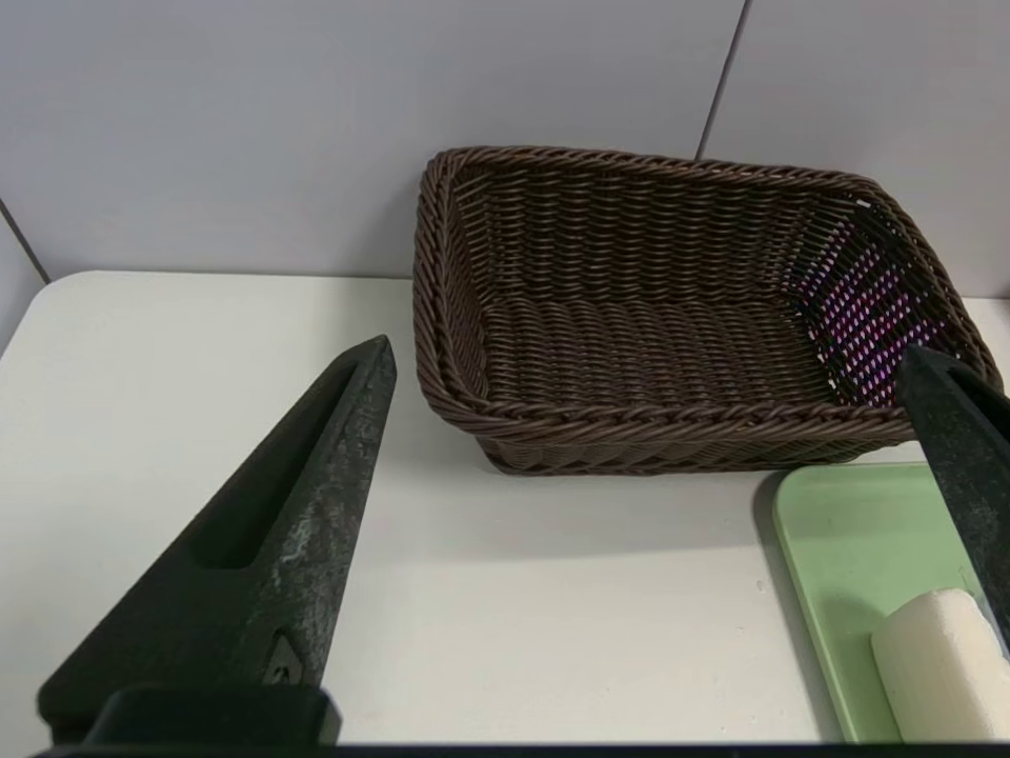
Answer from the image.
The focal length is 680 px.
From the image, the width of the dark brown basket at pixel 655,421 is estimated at 7.5 inches.
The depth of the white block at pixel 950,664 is 11.5 inches.
